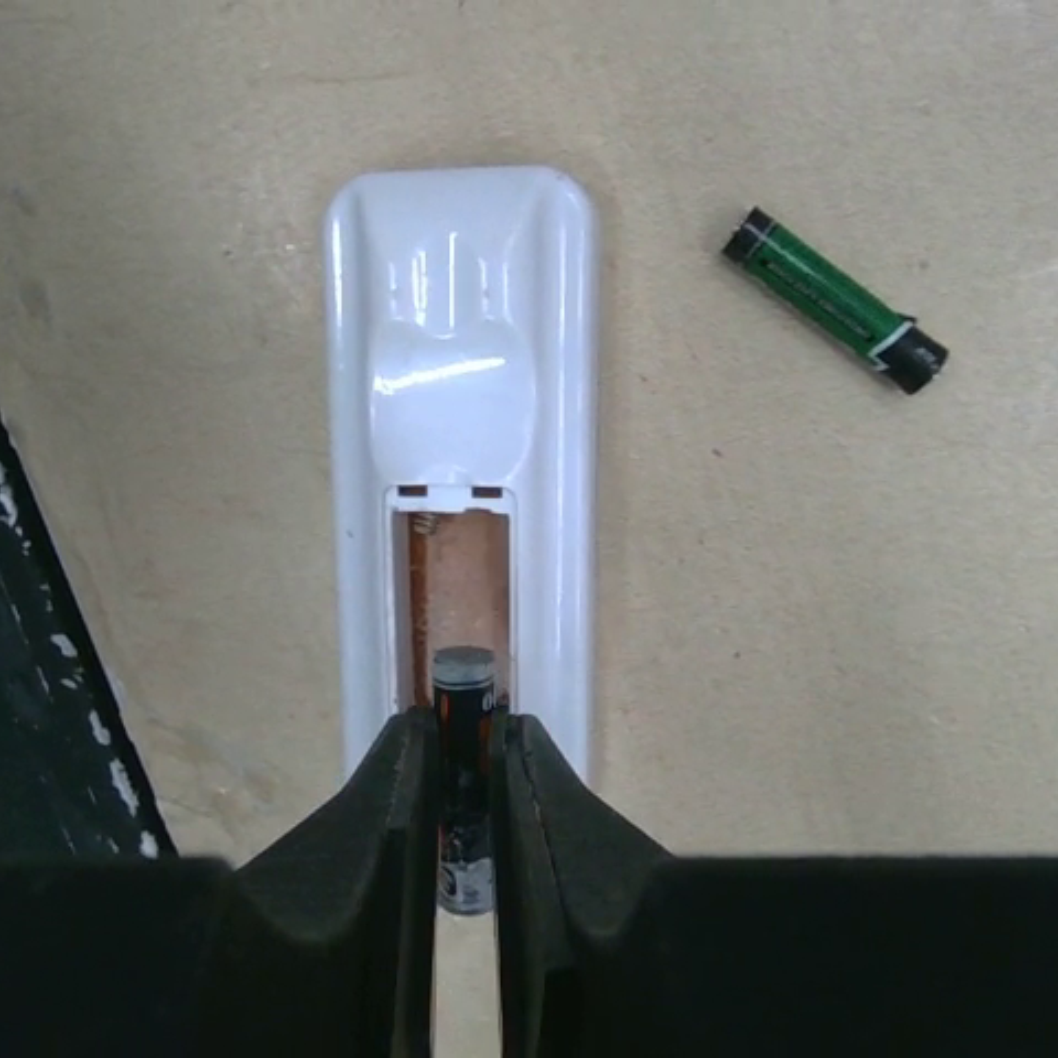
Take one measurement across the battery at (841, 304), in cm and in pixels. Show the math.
Real span ≈ 4.2 cm
Edges: (738, 227), (934, 374)
Span in pixels = √((934 - 738)² + (374 - 227)²) = 245 px
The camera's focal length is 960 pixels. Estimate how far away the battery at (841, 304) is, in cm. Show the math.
Distance = focal length · real span / span in pixels = 960 · 4.2 / 245 = 16.5 cm
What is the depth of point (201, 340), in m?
0.195
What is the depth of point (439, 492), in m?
0.170
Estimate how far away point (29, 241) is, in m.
0.197
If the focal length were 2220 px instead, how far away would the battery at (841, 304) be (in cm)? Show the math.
Distance = focal length · real span / span in pixels = 2220 · 4.2 / 245 = 38.1 cm
